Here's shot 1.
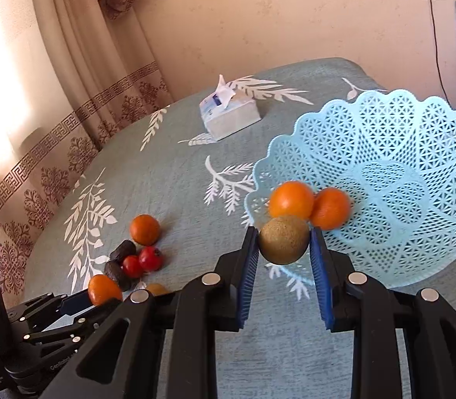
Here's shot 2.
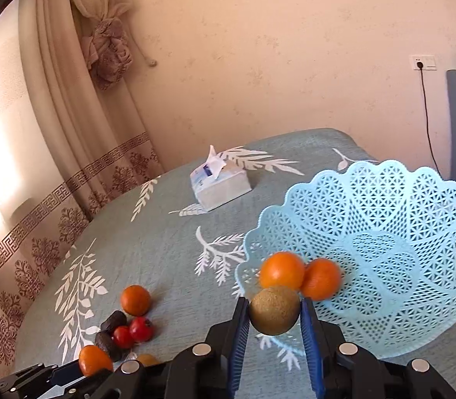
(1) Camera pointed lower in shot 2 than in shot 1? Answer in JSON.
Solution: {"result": "no"}
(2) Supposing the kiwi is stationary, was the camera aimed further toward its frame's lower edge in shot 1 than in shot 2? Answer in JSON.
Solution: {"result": "yes"}
